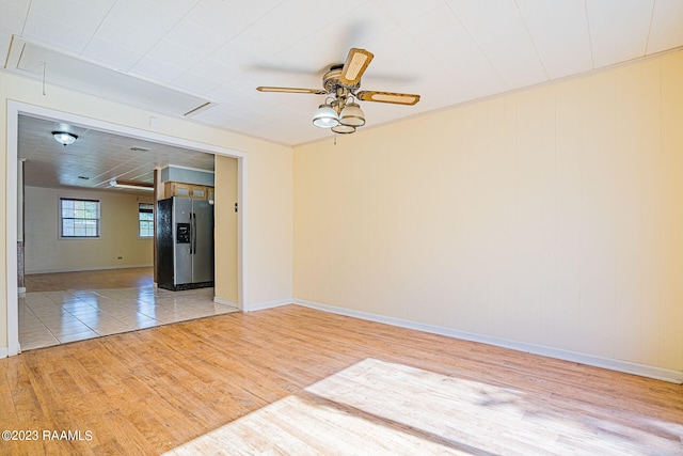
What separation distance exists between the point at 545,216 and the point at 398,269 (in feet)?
5.85

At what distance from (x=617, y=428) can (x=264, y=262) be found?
4462mm

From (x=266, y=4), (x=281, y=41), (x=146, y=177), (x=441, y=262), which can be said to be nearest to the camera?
(x=266, y=4)

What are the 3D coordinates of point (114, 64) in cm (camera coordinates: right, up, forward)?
(-201, 144, 303)

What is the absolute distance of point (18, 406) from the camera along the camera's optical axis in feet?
7.43

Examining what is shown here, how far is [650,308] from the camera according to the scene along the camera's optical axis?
2.79 m

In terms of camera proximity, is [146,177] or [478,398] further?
[146,177]

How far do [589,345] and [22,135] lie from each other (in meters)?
7.77

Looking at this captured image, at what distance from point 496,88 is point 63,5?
3.58 m

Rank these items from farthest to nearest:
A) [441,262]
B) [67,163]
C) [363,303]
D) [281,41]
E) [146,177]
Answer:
1. [146,177]
2. [67,163]
3. [363,303]
4. [441,262]
5. [281,41]

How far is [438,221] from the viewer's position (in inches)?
159

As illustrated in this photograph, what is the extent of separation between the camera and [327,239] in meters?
5.28

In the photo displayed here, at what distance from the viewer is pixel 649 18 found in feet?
7.59

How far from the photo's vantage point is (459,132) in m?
3.88

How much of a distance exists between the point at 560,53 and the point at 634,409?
8.75 ft

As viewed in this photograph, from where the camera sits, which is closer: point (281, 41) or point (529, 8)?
point (529, 8)

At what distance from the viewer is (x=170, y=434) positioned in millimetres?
1985

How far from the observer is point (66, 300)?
5941 millimetres

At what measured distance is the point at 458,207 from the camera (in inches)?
153

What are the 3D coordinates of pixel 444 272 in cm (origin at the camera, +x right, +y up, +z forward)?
(120, -52, 398)

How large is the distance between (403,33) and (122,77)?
2.66 metres

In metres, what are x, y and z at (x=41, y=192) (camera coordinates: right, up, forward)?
(-9.10, 1.07, 10.37)

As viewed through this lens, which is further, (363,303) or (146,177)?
(146,177)
